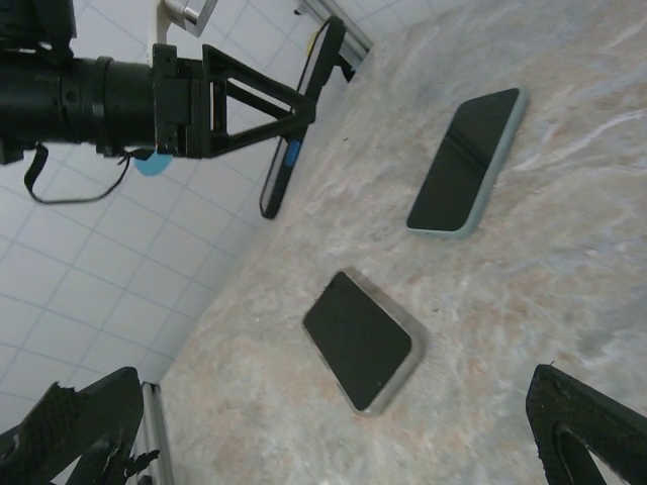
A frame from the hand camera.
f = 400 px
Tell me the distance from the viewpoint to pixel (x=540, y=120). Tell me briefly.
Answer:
Pixel (x=540, y=120) sits 32.3 cm from the camera.
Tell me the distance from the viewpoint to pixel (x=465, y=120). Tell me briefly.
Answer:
Pixel (x=465, y=120) sits 37.7 cm from the camera.
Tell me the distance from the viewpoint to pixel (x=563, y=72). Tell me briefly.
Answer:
Pixel (x=563, y=72) sits 33.0 cm from the camera.
